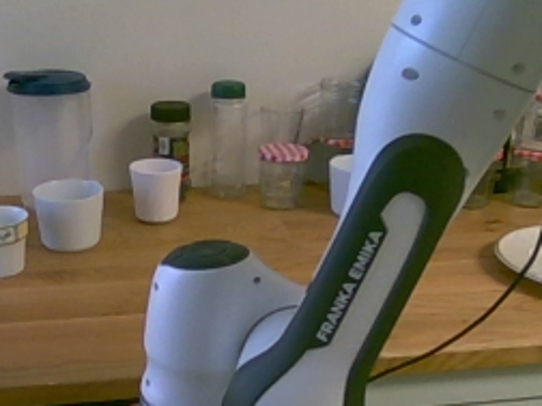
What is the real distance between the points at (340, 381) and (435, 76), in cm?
21.0
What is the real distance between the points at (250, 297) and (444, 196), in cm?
18.1
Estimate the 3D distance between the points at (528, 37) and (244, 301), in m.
0.272
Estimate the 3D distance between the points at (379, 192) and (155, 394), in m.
0.260
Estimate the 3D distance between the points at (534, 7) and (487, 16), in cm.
2.9
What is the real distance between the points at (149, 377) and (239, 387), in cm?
13.0
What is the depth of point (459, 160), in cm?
55.7
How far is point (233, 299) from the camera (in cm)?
66.9
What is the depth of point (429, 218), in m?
0.553
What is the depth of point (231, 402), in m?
0.612
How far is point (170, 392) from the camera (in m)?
0.699
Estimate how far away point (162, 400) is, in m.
0.704
